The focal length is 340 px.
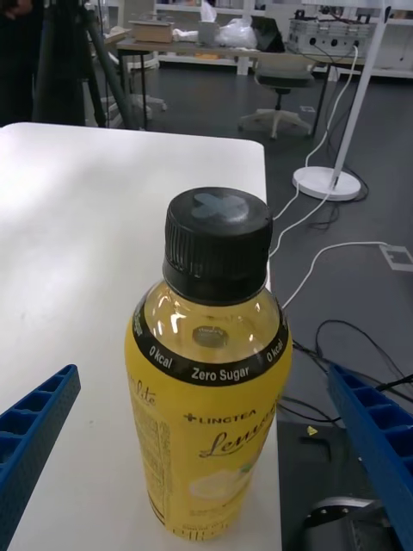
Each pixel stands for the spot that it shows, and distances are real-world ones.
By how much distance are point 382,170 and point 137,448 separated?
2855mm

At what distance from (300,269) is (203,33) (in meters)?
1.798

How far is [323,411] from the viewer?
41.31 inches

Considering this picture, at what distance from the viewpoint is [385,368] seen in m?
1.189

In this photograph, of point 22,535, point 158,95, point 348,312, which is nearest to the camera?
point 22,535

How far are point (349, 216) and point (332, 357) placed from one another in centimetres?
111.0

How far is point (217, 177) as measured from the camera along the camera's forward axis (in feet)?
1.985

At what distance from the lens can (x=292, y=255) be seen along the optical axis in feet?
5.580

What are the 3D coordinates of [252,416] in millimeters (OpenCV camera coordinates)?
(16, 46, 111)

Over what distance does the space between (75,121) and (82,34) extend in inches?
36.43

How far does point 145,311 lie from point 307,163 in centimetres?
283.3

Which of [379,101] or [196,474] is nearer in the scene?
[196,474]

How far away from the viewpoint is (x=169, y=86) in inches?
182.19

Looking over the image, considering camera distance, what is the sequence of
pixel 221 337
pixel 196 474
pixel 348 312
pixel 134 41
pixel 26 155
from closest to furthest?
pixel 221 337
pixel 196 474
pixel 26 155
pixel 348 312
pixel 134 41

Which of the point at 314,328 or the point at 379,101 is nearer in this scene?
the point at 314,328

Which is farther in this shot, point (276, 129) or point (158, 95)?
point (158, 95)

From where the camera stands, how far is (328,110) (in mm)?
3675

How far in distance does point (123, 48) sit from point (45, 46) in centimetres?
116.9

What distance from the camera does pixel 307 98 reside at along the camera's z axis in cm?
415.5

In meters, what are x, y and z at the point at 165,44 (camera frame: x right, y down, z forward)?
(-0.262, -1.550, 2.231)

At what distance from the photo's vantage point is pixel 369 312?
1.397 metres

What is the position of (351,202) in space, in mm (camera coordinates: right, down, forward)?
(931, -473, 2141)

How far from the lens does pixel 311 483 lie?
694 mm
